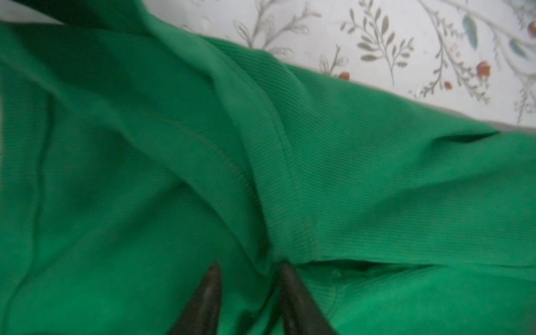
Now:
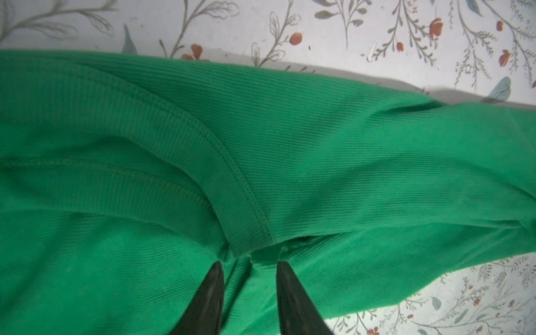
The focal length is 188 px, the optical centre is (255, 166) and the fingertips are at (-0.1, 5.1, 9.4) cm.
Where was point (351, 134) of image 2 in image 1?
[413, 155]
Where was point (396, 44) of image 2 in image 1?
[444, 83]
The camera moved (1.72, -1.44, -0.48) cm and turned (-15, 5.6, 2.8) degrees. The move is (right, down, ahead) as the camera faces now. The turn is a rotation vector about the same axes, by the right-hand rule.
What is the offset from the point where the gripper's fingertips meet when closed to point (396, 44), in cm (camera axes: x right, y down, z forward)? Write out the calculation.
In image 1: (444, 83)
Lens distortion: small
With the camera's turn undone = (444, 83) rotated by (15, -5.6, -2.8) degrees = (432, 17)
Disparity in x = 432 - 396 = 36 px
Pixels from centre = 432 - 255 = 177 px
Depth = (focal length * move right - pixels from centre * move ahead) / disparity = (188 * 1.72 - 177 * (-0.48)) / 36 = (323.36 - (-84.96)) / 36 = 408.32 / 36 = 11.3 cm
Right of the camera ~ 8.6 cm
Down from the camera ~ -6.9 cm
Offset = (right, down, depth) - fingertips = (8.6, -6.9, 11.3) - (-0.1, 5.1, 9.4) = (8.7, -12.0, 1.9) cm
Is that point where the fingertips would close? no
